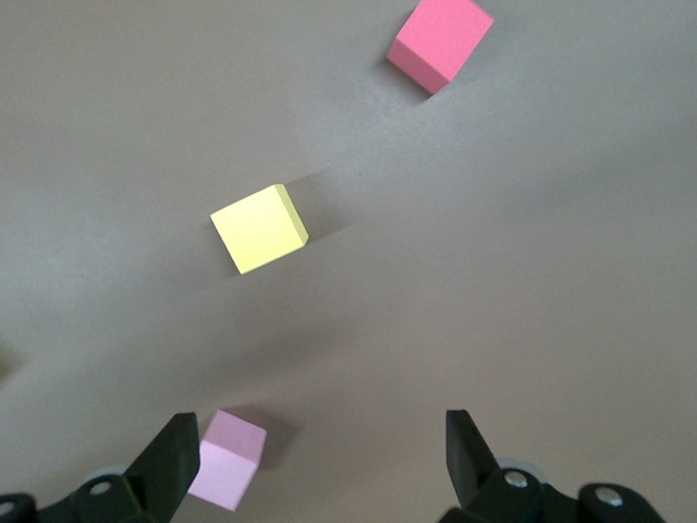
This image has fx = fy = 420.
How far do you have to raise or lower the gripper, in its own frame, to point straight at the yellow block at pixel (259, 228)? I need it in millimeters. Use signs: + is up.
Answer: 66
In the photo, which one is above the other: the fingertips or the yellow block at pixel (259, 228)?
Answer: The yellow block at pixel (259, 228)
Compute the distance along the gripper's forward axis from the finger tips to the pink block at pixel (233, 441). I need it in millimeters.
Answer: 252
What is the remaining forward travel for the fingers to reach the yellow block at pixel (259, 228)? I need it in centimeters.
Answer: 21.2
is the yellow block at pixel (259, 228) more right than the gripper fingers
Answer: No
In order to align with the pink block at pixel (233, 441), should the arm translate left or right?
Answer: left
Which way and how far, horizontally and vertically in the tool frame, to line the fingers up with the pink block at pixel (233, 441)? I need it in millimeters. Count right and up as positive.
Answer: [-108, -154]
